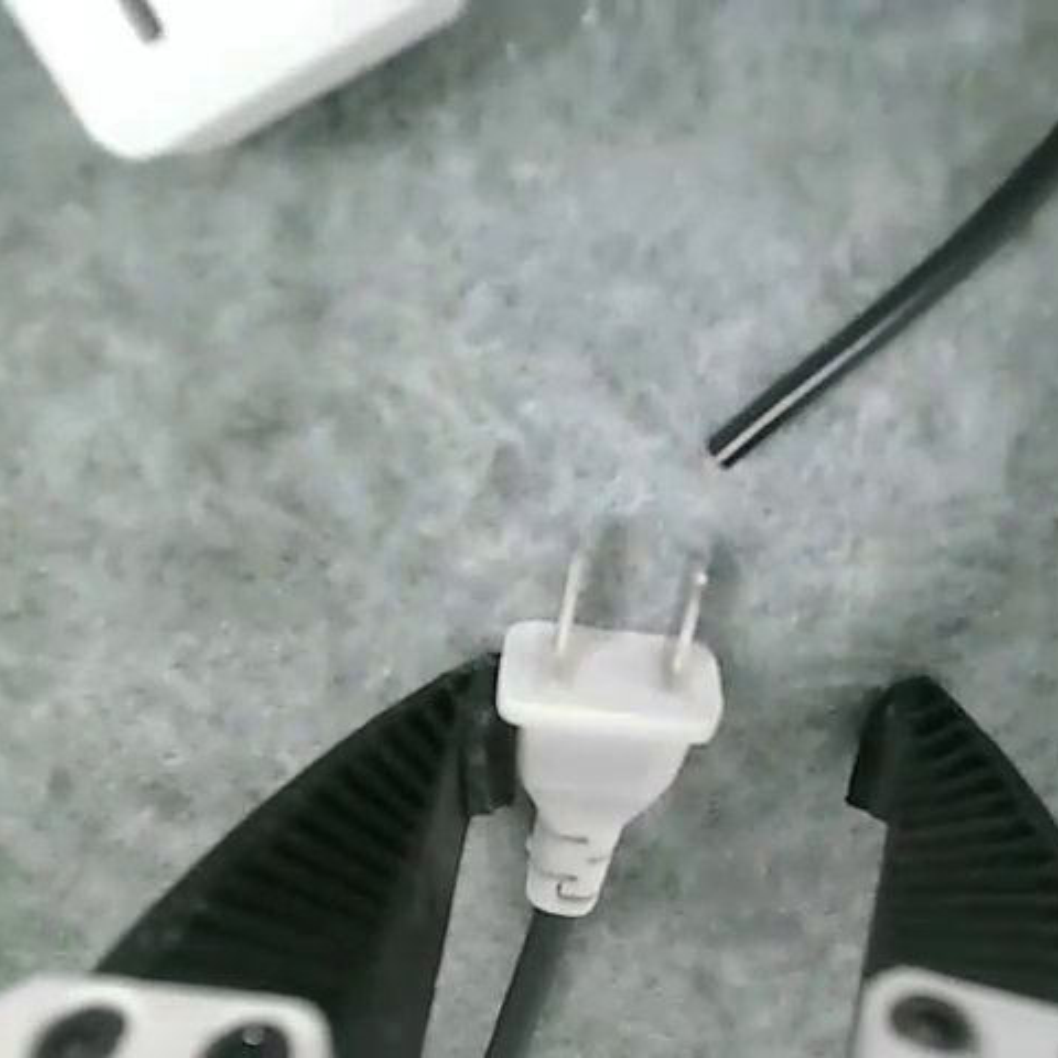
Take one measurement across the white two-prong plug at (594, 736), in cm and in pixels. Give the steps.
Real span ≈ 2.3 cm
Edges: (518, 748), (721, 718)
Apparent span = sqrt((721 - 518)^2 + (748 - 718)^2) = 205 px
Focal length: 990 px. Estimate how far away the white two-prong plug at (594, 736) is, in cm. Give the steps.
Depth = focal length * real span / apparent span = 990 * 2.3 / 205 = 11.1 cm
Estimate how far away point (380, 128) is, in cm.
9.1
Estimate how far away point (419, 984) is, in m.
0.09
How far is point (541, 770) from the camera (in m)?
0.11
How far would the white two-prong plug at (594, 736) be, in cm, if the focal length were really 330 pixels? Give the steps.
Depth = focal length * real span / apparent span = 330 * 2.3 / 205 = 3.7 cm
